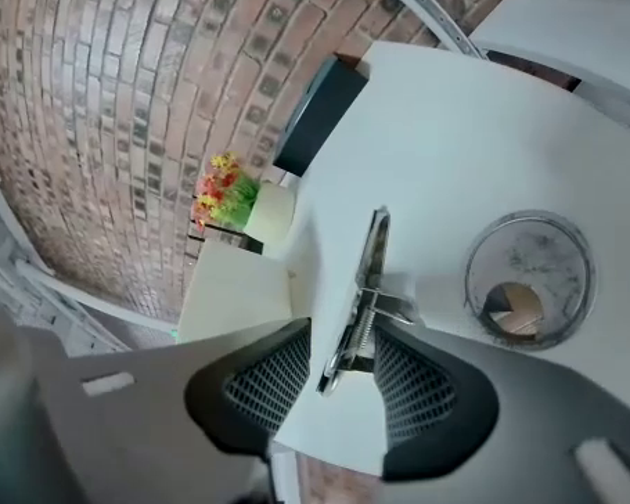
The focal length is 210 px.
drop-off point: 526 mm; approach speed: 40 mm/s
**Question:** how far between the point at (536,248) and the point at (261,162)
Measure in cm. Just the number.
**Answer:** 60.9

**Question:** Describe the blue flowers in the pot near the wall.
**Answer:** The flowers in the pot are red and yellow, not blue.

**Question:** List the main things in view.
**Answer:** Gripper fingers, metal clip-like tool, round clear container, potted flowers, dark box-like object, white table, brick wall

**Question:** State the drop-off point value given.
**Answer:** The drop-off point is 526 mm.

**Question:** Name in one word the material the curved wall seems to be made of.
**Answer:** Brick

